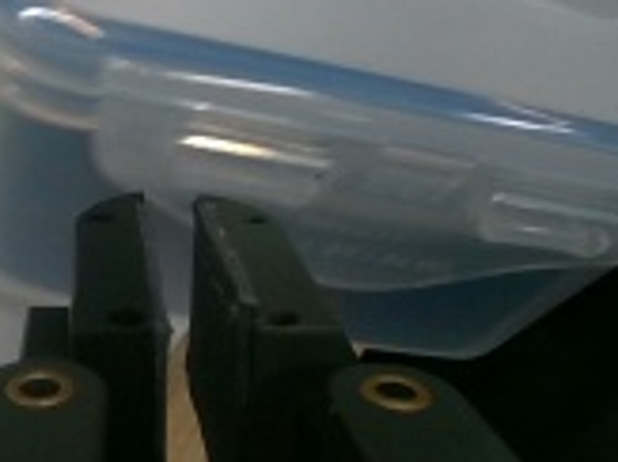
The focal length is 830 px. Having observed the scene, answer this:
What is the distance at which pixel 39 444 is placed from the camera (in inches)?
2.49

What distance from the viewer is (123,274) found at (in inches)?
3.54

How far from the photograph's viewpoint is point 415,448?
70 mm

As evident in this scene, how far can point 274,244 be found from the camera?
3.99 inches

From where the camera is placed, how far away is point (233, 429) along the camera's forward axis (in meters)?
0.084

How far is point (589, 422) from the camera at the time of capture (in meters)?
0.196

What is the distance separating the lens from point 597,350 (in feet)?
0.693

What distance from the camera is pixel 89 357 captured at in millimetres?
79

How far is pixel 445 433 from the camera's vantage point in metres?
0.073
